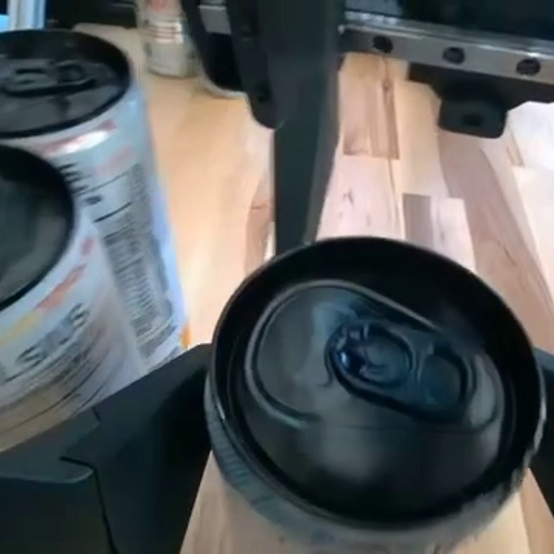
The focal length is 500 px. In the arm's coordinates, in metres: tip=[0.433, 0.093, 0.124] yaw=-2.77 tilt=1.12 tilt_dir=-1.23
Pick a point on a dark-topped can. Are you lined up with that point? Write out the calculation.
Dark-topped can: pixel (374, 377)
Spot straight below the gripper: (369, 362)
Error right in the image ≈ -0.003 m
Error up in the image ≈ -0.016 m
Image right, in the arm's axes = (cos(yaw), sin(yaw)) = (cos(-2.77), sin(-2.77)) = (-0.932, -0.363)
Image up, in the arm's axes = (-sin(yaw), cos(yaw)) = (0.363, -0.932)
Move = error right × image right + error up × image up = -0.003 × (-0.932, -0.363) + (-0.016) × (0.363, -0.932) = (-0.003, 0.016) m
New position = tip + move = (0.433, 0.093) + (-0.003, 0.016) = (0.430, 0.109) m
Length of the move = √((-0.003)² + 0.016²) = 0.016 m
Lined up (within 0.02 m)? 0.016 < 0.02, so yes
